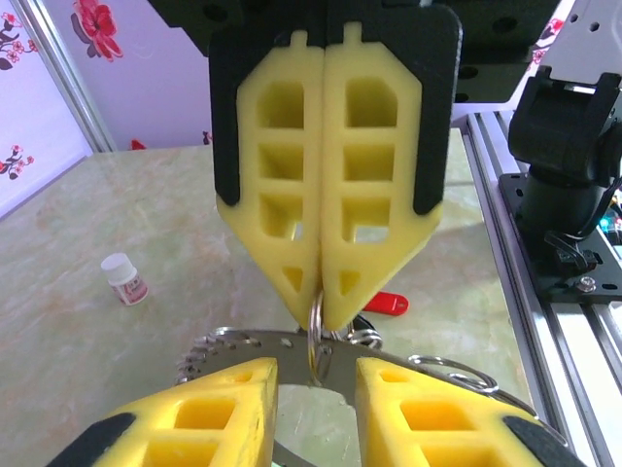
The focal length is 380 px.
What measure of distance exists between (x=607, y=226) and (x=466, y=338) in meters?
0.215

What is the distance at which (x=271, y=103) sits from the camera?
8.4 centimetres

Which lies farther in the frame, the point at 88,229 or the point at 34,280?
the point at 88,229

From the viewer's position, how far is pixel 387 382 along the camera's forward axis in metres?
0.076

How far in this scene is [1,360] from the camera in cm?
36.3

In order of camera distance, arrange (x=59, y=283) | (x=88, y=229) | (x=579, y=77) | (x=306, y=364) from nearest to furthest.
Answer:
(x=306, y=364)
(x=579, y=77)
(x=59, y=283)
(x=88, y=229)

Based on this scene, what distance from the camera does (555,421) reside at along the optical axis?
24.9 centimetres

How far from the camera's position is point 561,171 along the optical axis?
1.017ft

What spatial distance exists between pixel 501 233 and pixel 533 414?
0.200 meters

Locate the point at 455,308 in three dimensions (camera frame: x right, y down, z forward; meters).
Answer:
(0.125, 0.065, 0.329)

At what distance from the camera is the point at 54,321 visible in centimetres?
39.5

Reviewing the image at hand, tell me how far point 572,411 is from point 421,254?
0.180m

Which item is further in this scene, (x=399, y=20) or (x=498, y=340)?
(x=498, y=340)

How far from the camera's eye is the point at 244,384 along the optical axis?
7.5cm

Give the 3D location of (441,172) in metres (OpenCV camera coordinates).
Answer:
(0.026, -0.012, 0.076)

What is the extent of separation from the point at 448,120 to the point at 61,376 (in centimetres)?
39.2

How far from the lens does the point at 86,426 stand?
295mm

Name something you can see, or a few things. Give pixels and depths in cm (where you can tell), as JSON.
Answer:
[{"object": "thin grey chain-like metal keyring", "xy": [219, 345]}, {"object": "small red key", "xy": [389, 304], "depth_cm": 33.7}]
